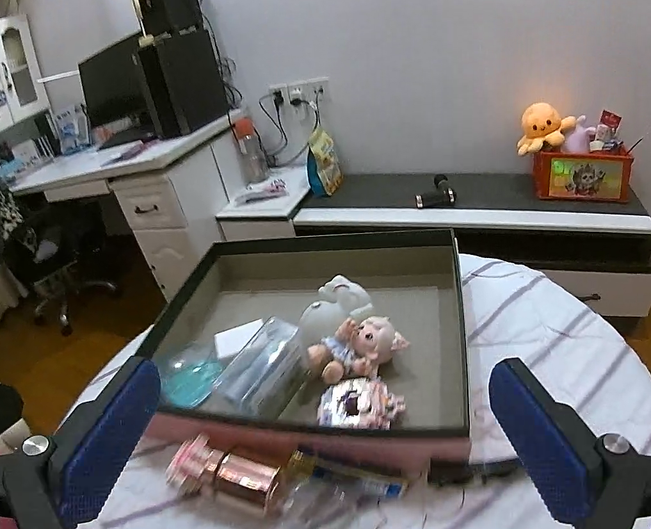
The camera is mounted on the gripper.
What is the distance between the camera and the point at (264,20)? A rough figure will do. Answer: 1.26 metres from the camera.
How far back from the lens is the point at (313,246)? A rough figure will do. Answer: The camera is 0.44 metres from the point at (313,246).
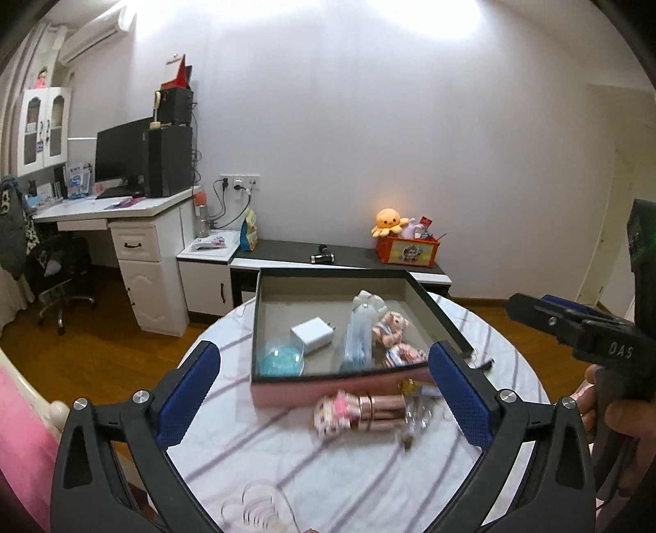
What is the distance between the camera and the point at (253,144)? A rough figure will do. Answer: 1.26 metres from the camera.
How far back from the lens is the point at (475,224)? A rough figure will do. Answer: The camera is 1.49 metres from the point at (475,224).
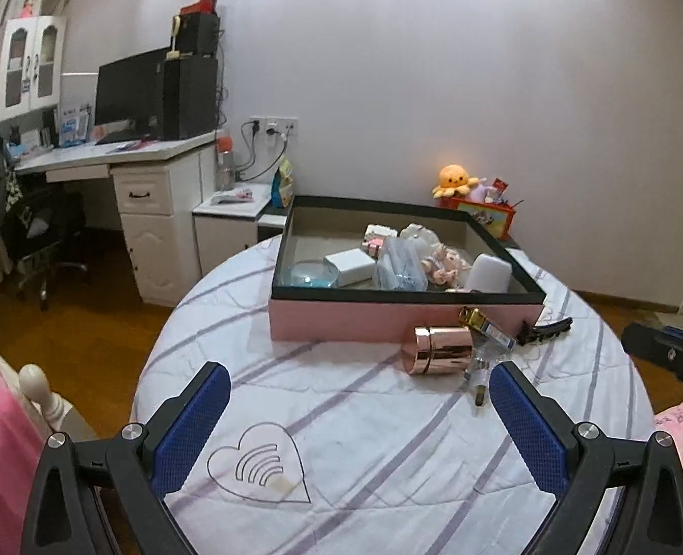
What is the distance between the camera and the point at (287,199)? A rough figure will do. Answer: 1.40 metres from the camera.
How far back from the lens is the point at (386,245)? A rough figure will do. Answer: The camera is 0.33 metres from the point at (386,245).
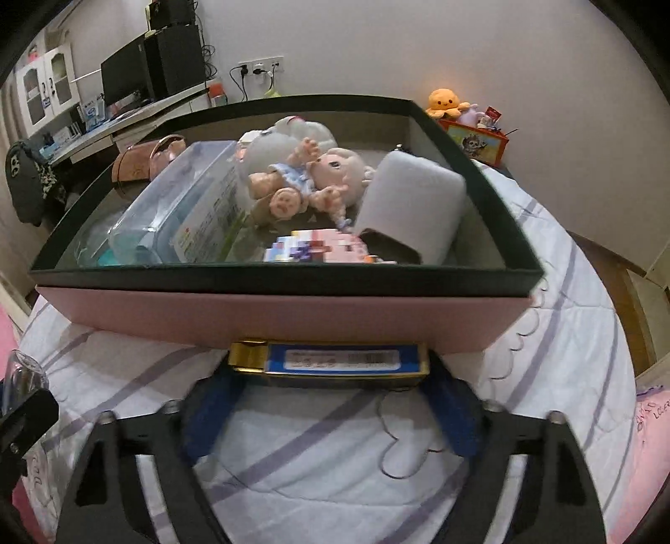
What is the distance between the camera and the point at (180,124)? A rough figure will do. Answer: 0.22 metres from the camera.
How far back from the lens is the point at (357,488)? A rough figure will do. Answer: The camera is 0.08 metres from the point at (357,488).
